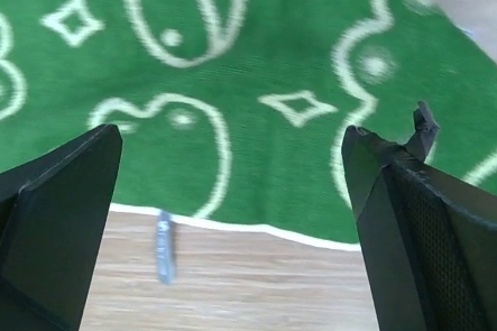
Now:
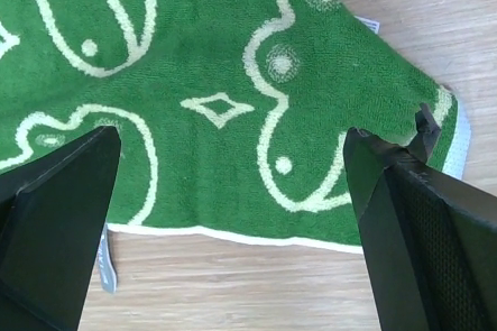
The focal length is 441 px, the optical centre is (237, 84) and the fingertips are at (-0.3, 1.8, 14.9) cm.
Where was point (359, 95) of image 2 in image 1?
[451, 103]
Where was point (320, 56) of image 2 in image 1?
[415, 60]
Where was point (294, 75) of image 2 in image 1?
[386, 78]
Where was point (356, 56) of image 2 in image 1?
[453, 63]
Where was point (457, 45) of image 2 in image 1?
out of view
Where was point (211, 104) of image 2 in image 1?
[291, 102]
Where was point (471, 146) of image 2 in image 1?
out of view
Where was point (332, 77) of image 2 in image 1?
[426, 83]
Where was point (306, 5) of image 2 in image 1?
[405, 8]
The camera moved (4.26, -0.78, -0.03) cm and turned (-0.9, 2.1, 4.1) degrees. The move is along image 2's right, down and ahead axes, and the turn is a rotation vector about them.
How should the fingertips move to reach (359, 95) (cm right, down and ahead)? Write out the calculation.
Same point in image 1: (451, 103)
Lens distortion: small
With the camera's turn undone = (451, 103) rotated by (0.9, -2.1, -4.1) degrees = (432, 81)
Parallax in x = 432 − 359 = 73 px
Pixels from centre = 432 − 237 = 195 px
Depth = (focal length × move right − pixels from centre × move ahead) / parallax = (441 × 4.26 − 195 × (-0.03)) / 73 = (1878.66 − (-5.85)) / 73 = 1884.51 / 73 = 25.8 cm
Right of the camera = (x − centre x) × depth / focal length = (359 − 237) × 25.8 / 441 = 7.1 cm
Down from the camera = (y − centre y) × depth / focal length = (95 − 84) × 25.8 / 441 = 0.6 cm
From the fingertips = (right, down, depth) − fingertips = (7.1, 0.6, 25.8) − (-0.3, 1.8, 14.9) = (7.4, -1.2, 10.9) cm
Between the fingers? no
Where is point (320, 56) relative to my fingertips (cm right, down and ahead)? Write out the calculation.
Same point in image 1: (415, 60)
Lens distortion: small
With the camera's turn undone = (415, 60) rotated by (0.9, -2.1, -4.1) degrees = (394, 41)
Parallax in x = 394 − 320 = 74 px
Pixels from centre = 394 − 237 = 157 px
Depth = (focal length × move right − pixels from centre × move ahead) / parallax = (441 × 4.26 − 157 × (-0.03)) / 74 = (1878.66 − (-4.71)) / 74 = 1883.37 / 74 = 25.5 cm
Right of the camera = (x − centre x) × depth / focal length = (320 − 237) × 25.5 / 441 = 4.8 cm
Down from the camera = (y − centre y) × depth / focal length = (56 − 84) × 25.5 / 441 = -1.6 cm
From the fingertips = (right, down, depth) − fingertips = (4.8, -1.6, 25.5) − (-0.3, 1.8, 14.9) = (5.1, -3.4, 10.6) cm
Between the fingers? no
